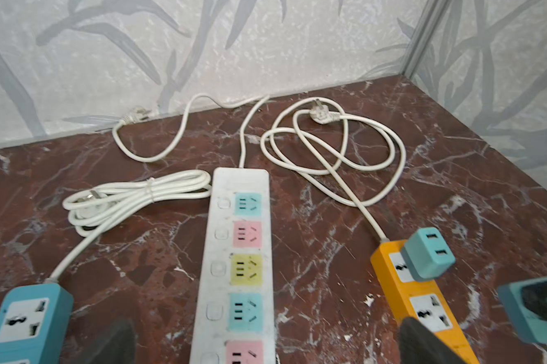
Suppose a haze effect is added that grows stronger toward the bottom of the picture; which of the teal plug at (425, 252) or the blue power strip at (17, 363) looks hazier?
the blue power strip

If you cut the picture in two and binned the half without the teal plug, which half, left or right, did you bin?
left

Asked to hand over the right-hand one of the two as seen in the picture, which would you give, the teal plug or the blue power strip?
the teal plug

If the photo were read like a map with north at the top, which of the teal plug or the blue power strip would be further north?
the teal plug

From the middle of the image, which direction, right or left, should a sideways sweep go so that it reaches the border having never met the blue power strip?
right

